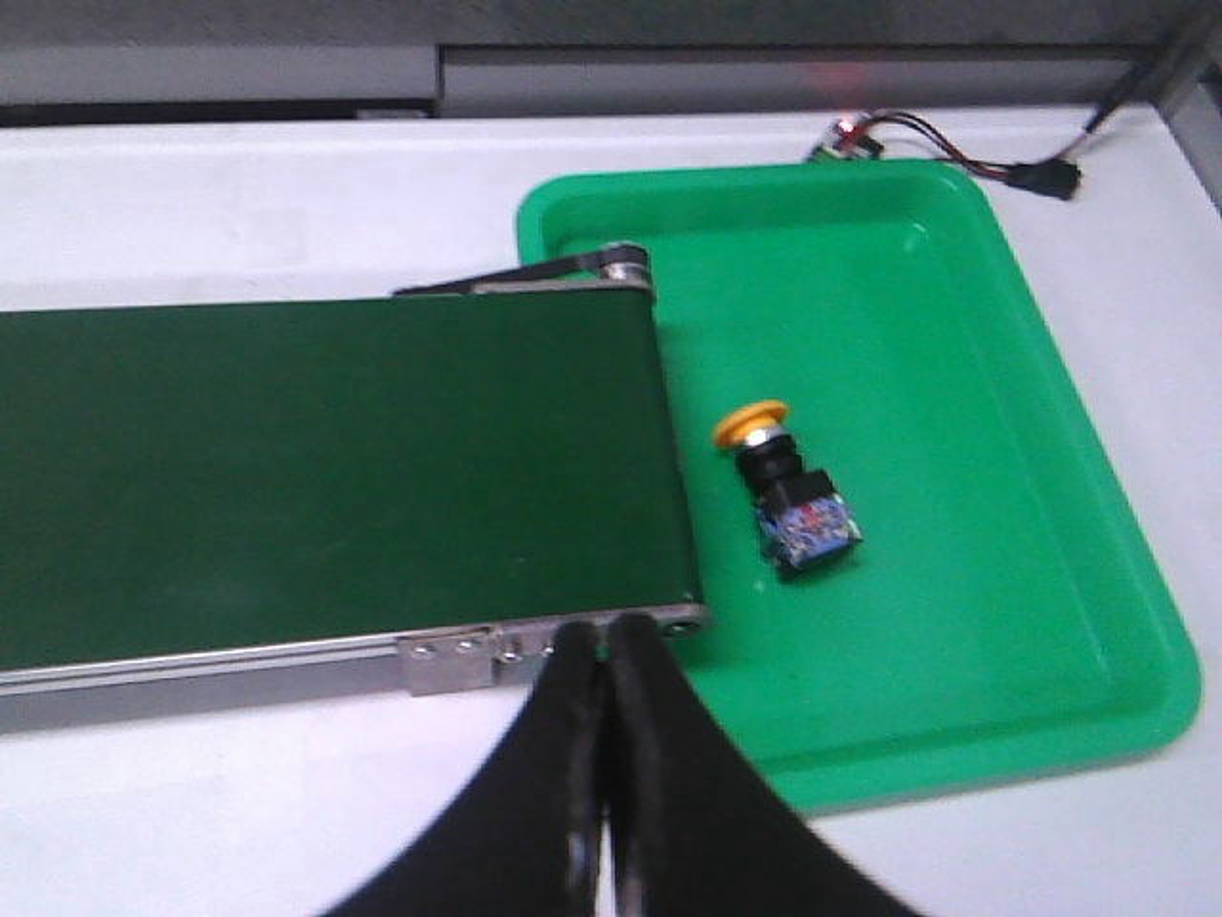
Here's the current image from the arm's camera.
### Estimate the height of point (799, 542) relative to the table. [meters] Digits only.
0.029

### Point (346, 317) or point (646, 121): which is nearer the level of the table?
point (646, 121)

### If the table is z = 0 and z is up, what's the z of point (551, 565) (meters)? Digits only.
0.068

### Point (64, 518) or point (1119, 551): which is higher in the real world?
point (64, 518)

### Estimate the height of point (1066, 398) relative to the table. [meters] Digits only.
0.029

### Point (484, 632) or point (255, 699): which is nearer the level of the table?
point (255, 699)

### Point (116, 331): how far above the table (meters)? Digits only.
0.070

